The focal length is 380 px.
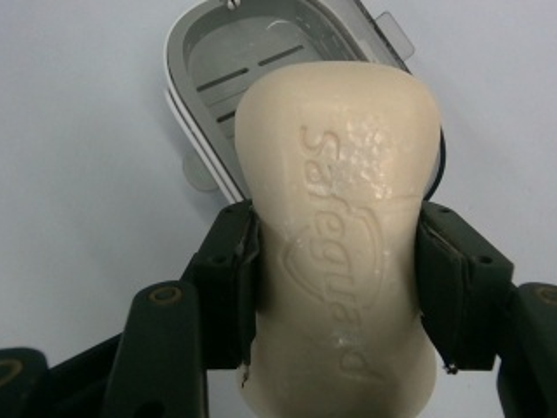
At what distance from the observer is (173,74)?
5.90 inches

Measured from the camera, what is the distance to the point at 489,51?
8.06 inches

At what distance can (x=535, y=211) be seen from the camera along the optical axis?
194 mm

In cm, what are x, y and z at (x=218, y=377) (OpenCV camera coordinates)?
(-2.9, 8.2, 18.5)

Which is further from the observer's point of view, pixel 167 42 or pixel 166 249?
pixel 166 249

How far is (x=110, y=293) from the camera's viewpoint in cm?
19.1

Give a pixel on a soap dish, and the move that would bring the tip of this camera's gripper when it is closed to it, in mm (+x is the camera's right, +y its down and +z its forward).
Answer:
(195, 79), offset (-51, -63, 51)

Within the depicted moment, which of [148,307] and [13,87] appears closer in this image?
[148,307]

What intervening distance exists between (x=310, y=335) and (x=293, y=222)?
0.03m

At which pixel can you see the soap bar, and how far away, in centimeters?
[338,227], 7.9 centimeters

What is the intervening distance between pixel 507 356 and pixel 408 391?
24 mm

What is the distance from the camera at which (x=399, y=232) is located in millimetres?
81

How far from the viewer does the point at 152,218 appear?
0.641 ft

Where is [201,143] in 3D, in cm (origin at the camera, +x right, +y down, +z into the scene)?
(-3.0, -2.5, 14.9)

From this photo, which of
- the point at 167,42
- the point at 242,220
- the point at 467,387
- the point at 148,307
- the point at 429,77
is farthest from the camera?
the point at 429,77

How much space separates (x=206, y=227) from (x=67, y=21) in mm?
135

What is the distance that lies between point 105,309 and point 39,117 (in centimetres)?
10.5

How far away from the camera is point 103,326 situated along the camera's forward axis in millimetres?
190

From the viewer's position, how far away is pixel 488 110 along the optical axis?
201mm
